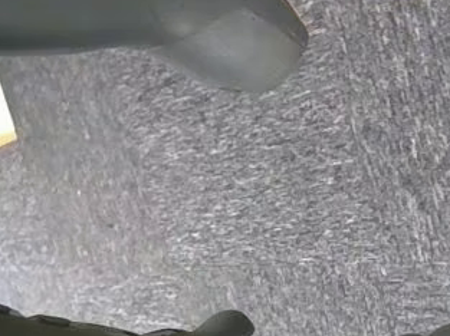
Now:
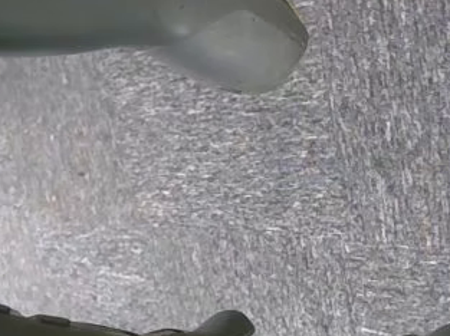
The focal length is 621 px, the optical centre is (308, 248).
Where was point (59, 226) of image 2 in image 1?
[93, 279]
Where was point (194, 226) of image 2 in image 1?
[226, 265]
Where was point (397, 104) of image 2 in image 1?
[420, 119]
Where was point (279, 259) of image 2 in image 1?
[315, 289]
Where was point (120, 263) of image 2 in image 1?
[155, 310]
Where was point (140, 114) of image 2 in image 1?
[163, 159]
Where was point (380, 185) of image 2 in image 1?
[411, 204]
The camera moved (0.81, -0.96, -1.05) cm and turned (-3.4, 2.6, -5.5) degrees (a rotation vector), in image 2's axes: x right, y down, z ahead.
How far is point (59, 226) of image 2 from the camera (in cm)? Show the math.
Match in image 1: (93, 279)
Lens distortion: small
Without the rotation = (93, 279) rotated by (3.4, -2.6, 5.5) degrees = (61, 220)
Parallax in y = 220 - 226 = -6 px, too small to triangulate
Estimated depth ≈ 123.2 cm
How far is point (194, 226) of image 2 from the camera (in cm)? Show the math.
Match in image 1: (226, 265)
Lens distortion: small
Without the rotation = (226, 265) rotated by (3.4, -2.6, 5.5) degrees = (198, 219)
Parallax in y = 219 - 226 = -7 px, too small to triangulate
Estimated depth ≈ 92.7 cm
